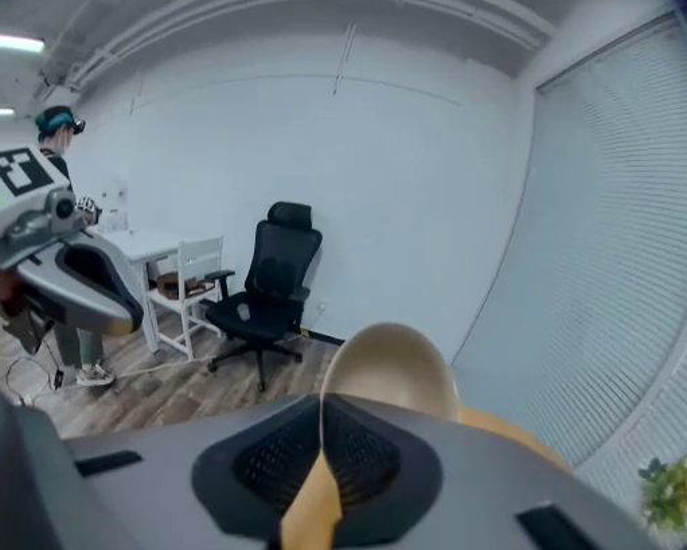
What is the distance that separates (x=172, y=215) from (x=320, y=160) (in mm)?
1518

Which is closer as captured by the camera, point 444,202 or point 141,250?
point 141,250

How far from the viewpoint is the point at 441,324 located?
59.30 inches

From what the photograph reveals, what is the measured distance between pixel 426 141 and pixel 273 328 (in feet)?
5.19

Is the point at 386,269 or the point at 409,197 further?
the point at 386,269

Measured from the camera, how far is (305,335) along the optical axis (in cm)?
177.1

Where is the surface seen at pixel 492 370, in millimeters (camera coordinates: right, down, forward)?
(875, 525, 960)

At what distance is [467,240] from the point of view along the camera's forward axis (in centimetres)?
134.2

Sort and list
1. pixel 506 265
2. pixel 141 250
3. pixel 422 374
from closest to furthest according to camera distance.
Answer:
pixel 422 374 < pixel 141 250 < pixel 506 265

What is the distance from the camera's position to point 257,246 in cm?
145.2

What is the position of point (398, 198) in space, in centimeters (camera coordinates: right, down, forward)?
(38.5, -53.4, 136.6)

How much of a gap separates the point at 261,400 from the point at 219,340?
2.221 feet

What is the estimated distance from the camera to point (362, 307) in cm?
161.1

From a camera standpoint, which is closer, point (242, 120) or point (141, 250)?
point (141, 250)

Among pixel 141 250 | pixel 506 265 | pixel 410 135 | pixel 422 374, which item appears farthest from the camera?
pixel 410 135

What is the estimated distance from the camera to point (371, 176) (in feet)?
4.46

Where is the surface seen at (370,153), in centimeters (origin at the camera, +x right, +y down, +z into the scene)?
(19.7, -84.5, 132.2)

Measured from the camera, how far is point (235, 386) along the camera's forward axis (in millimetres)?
1080

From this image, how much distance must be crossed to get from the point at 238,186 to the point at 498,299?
2052 mm

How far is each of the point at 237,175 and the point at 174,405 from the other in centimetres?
171.5

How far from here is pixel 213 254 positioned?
119.2 centimetres

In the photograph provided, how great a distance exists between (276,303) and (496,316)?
146.6 cm

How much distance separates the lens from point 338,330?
5.603 ft
